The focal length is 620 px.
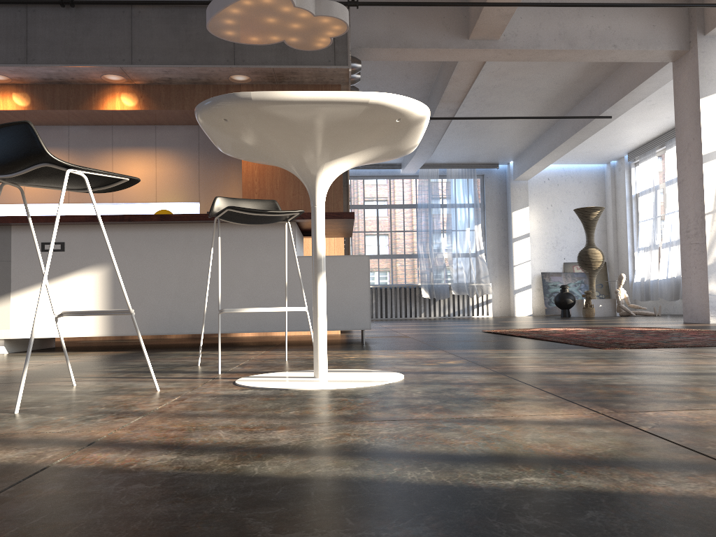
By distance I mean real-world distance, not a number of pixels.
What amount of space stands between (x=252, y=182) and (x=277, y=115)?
15.7 ft

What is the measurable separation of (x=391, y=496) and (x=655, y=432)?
0.65 m

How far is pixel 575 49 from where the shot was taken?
7536 mm

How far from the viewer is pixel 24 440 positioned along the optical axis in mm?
1287

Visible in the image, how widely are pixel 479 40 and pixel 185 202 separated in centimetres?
398

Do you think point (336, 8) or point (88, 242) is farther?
point (336, 8)

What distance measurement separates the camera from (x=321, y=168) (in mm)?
2262

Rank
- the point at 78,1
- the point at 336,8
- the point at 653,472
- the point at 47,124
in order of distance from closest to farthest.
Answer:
the point at 653,472 < the point at 336,8 < the point at 78,1 < the point at 47,124

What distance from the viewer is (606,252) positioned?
648 inches

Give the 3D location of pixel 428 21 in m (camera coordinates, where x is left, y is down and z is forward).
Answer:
(-0.53, -3.12, 7.42)

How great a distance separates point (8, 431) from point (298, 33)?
467 cm

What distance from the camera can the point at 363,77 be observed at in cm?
992

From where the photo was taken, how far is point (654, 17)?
762 centimetres

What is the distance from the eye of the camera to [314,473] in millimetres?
973

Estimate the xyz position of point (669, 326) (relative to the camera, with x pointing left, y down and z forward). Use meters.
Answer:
(-3.03, 0.48, 6.59)

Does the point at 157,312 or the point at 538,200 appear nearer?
the point at 157,312

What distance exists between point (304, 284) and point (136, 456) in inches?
135

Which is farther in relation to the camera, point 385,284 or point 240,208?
point 385,284

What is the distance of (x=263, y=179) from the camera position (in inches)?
261

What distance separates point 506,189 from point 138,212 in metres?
11.0

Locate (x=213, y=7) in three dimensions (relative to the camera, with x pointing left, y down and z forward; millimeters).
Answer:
(1378, -2213, 4989)

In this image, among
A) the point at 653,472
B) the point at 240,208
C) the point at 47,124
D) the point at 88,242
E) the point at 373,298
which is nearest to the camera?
the point at 653,472

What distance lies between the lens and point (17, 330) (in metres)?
4.38
